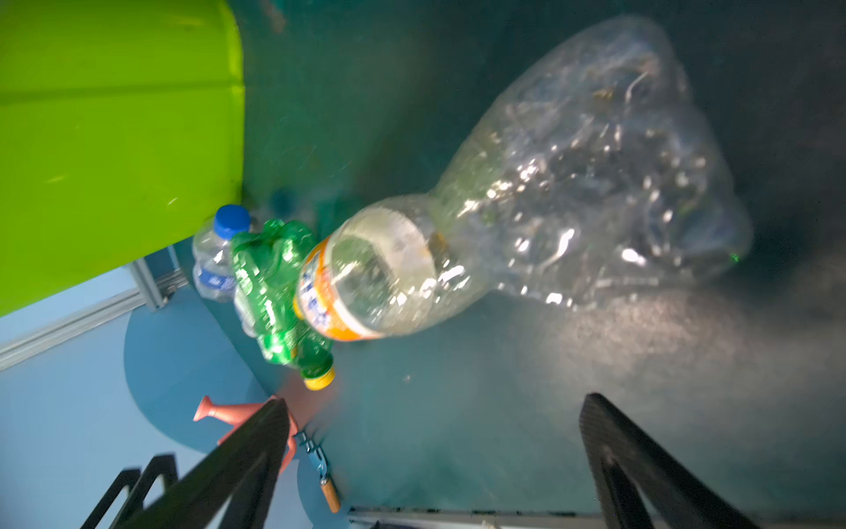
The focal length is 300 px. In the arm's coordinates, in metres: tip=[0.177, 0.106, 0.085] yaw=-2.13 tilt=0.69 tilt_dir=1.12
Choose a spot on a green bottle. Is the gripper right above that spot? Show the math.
Green bottle: at (269, 254)
Going straight down, the gripper lands at: (515, 289)
Error right in the image ≈ -0.163 m
Error up in the image ≈ -0.024 m, ignoring height (the point only appears above the landing spot because of the viewpoint)
Image right, in the arm's axes = (cos(yaw), sin(yaw)) = (cos(-2.13), sin(-2.13)) = (-0.531, -0.848)
Image up, in the arm's axes = (-sin(yaw), cos(yaw)) = (0.848, -0.531)
Move = error right * image right + error up * image up = -0.163 * (-0.531, -0.848) + (-0.024) * (0.848, -0.531) = (0.066, 0.151) m
Target = tip + move = (0.177, 0.106) + (0.066, 0.151) = (0.243, 0.257) m
Length of the move = sqrt(0.066^2 + 0.151^2) = 0.165 m
Lined up (within 0.02 m)? 0.165 >= 0.02, so no
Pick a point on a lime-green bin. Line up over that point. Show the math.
Lime-green bin: at (121, 78)
Going straight down, the gripper lands at: (515, 289)
Error right in the image ≈ -0.225 m
Error up in the image ≈ 0.080 m
Image right, in the arm's axes = (cos(yaw), sin(yaw)) = (cos(-2.13), sin(-2.13)) = (-0.531, -0.848)
Image up, in the arm's axes = (-sin(yaw), cos(yaw)) = (0.848, -0.531)
Move = error right * image right + error up * image up = -0.225 * (-0.531, -0.848) + 0.080 * (0.848, -0.531) = (0.187, 0.148) m
Target = tip + move = (0.177, 0.106) + (0.187, 0.148) = (0.364, 0.254) m
Length of the move = sqrt(0.187^2 + 0.148^2) = 0.238 m
Lined up before moving (within 0.02 m)? 0.238 >= 0.02, so no
